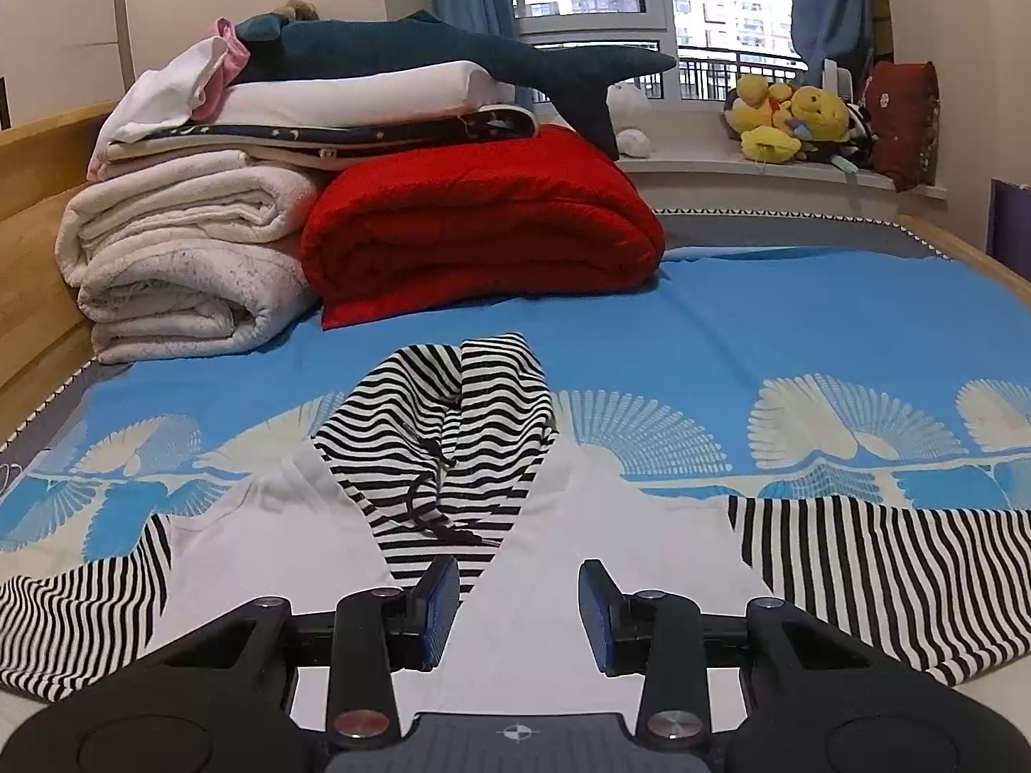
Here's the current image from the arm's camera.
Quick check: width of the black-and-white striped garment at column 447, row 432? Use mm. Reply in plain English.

Measured across, the black-and-white striped garment at column 447, row 432 comes to 220 millimetres.

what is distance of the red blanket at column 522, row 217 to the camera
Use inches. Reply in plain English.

The red blanket at column 522, row 217 has a depth from the camera of 29.0 inches.

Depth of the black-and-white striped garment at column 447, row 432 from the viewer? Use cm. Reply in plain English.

In this image, the depth of the black-and-white striped garment at column 447, row 432 is roughly 54.1 centimetres.

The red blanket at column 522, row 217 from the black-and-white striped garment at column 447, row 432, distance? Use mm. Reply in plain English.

As the crow flies, the red blanket at column 522, row 217 to the black-and-white striped garment at column 447, row 432 is 385 millimetres.

